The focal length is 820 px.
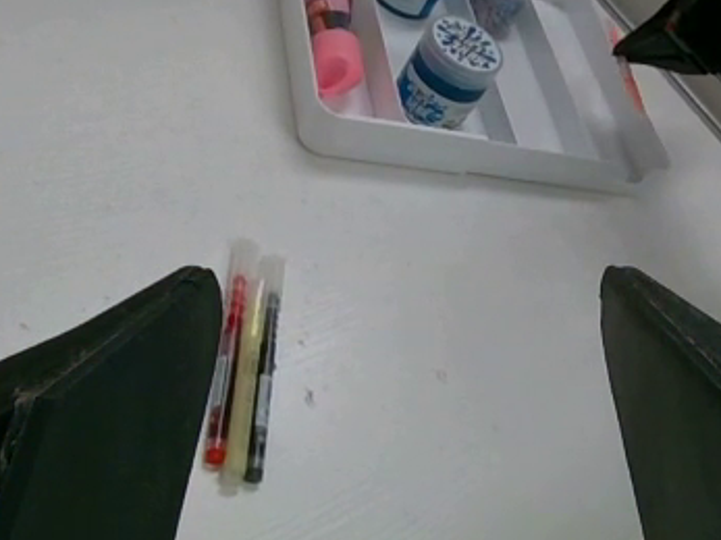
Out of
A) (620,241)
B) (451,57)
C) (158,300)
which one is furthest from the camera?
(620,241)

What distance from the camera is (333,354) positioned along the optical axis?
49.4cm

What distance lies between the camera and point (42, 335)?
436mm

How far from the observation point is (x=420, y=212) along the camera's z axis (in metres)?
0.584

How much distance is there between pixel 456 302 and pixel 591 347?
108 millimetres

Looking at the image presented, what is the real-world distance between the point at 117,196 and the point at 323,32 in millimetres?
202

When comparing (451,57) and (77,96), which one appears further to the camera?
(451,57)

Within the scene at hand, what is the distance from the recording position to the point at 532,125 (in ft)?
2.270

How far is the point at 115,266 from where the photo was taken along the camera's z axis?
0.473 meters

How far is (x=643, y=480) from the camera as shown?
121mm

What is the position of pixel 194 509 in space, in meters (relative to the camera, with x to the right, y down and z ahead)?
(-0.080, 0.116, 0.417)

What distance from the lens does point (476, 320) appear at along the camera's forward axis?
21.66 inches

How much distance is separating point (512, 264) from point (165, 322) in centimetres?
48.7

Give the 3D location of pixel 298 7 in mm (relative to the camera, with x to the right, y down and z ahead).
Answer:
(-47, -198, 606)

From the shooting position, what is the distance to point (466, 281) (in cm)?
56.5

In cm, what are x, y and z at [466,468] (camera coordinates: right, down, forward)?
(6.3, 11.5, 48.4)

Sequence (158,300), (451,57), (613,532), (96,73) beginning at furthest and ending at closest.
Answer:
(451,57) > (96,73) > (613,532) > (158,300)

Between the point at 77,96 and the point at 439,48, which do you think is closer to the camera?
the point at 77,96

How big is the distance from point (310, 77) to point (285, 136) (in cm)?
4.5

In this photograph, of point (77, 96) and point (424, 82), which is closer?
point (77, 96)

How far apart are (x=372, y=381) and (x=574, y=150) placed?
1.012 ft

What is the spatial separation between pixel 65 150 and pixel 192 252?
0.099 meters

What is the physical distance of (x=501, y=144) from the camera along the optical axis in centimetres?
60.1
